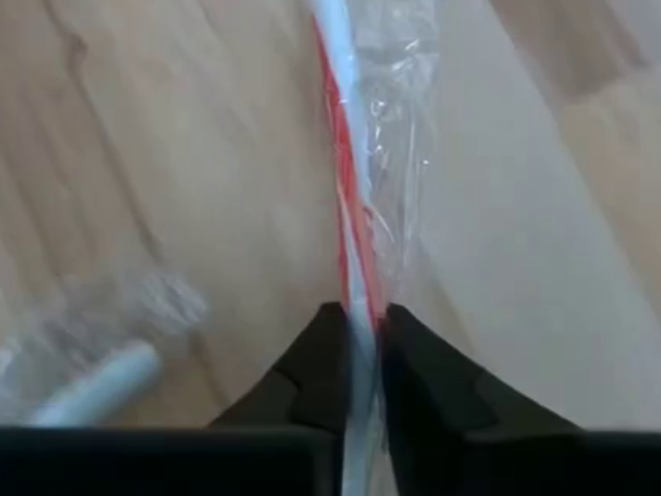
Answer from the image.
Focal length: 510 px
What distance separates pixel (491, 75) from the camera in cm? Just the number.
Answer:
12.3
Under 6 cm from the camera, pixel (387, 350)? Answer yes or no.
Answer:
No.
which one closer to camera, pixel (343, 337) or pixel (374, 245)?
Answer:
pixel (343, 337)
